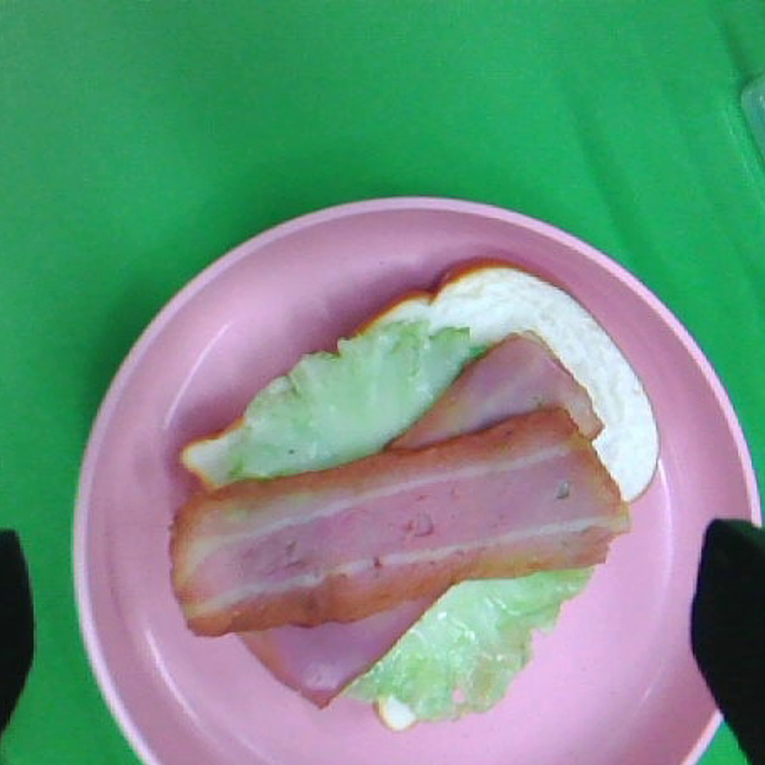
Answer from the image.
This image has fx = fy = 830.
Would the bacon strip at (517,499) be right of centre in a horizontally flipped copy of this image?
no

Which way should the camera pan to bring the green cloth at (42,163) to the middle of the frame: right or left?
left

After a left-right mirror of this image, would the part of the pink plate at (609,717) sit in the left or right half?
left

